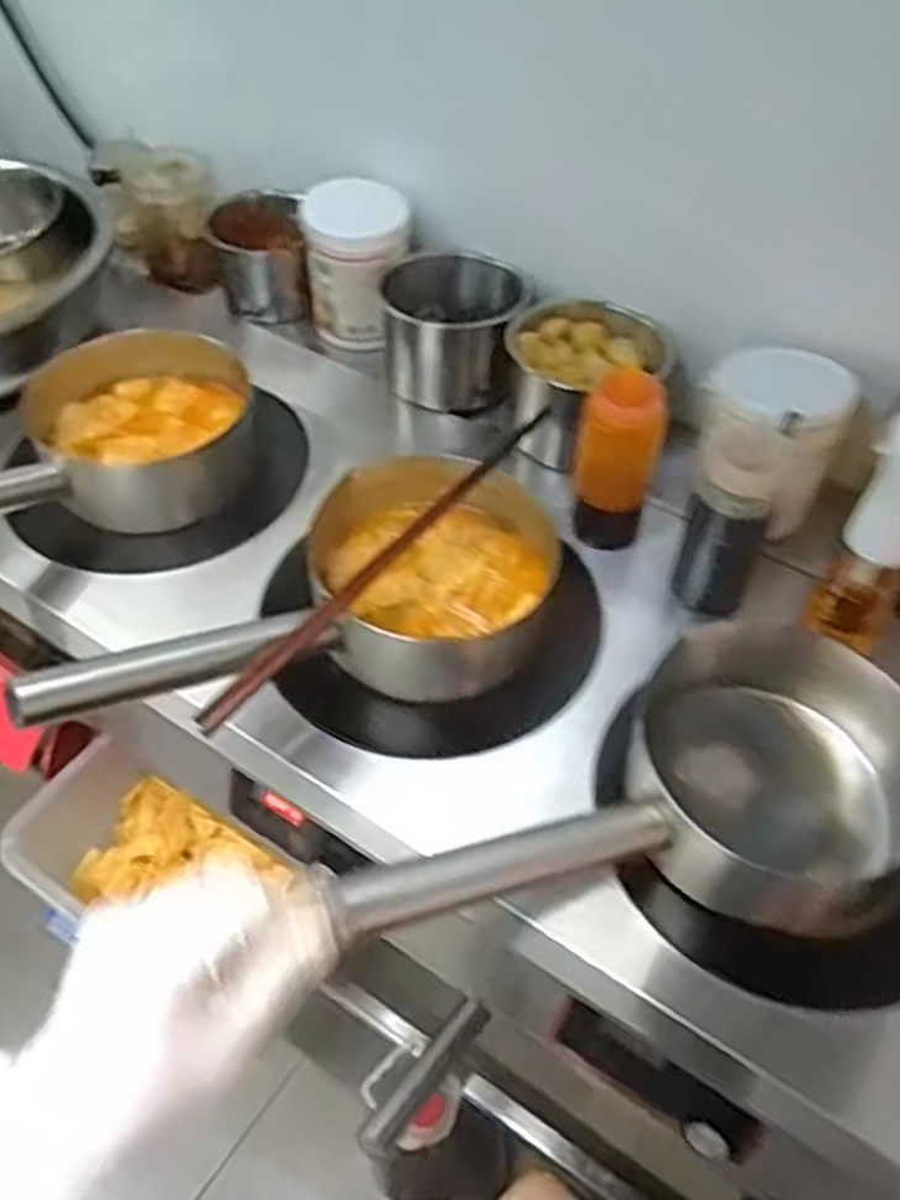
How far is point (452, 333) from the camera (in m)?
0.921
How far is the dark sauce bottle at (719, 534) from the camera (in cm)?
76.7
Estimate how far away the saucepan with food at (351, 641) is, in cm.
70.9
